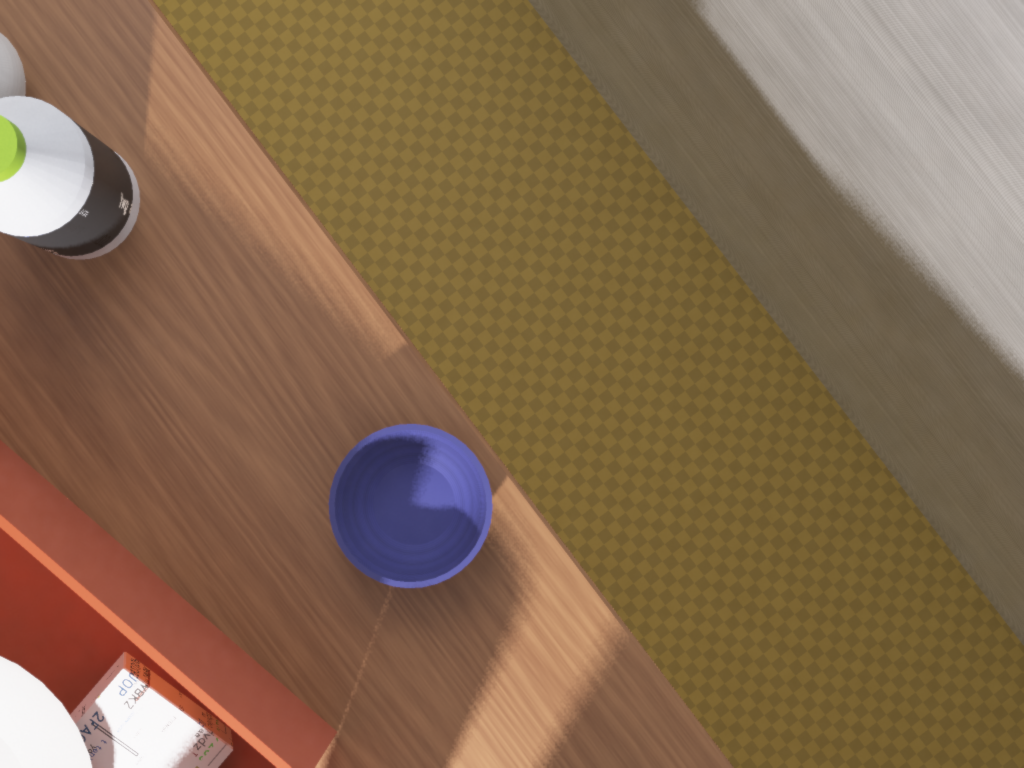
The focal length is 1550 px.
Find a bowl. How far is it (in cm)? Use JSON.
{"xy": [410, 506], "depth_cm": 81.3}
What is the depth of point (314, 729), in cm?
78.1
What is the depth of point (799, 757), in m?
1.517
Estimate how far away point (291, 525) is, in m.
0.817
